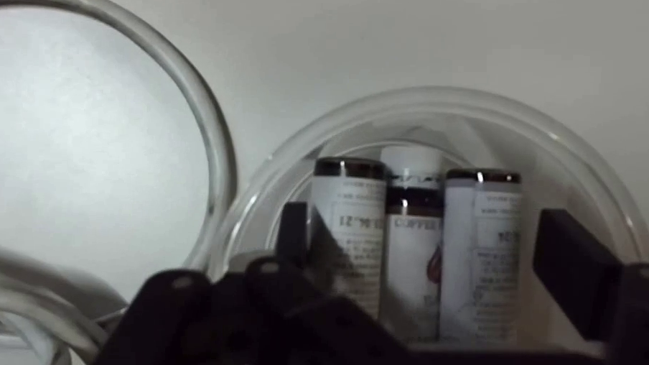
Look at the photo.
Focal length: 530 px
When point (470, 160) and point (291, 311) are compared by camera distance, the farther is point (470, 160).
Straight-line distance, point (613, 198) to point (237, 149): 6 inches.
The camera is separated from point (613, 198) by 8 inches.
